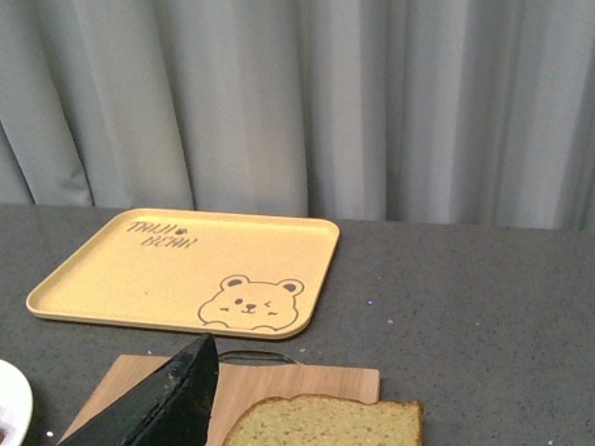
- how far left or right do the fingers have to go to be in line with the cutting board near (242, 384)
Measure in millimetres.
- The left/right gap between the gripper fingers and the cutting board near (242, 384) measures 126 millimeters to the left.
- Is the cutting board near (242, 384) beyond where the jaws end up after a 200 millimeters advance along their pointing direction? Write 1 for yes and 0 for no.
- 1
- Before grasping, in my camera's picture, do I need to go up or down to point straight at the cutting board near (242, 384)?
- In this camera frame, the fingers aim at the cutting board near (242, 384) once they move down.
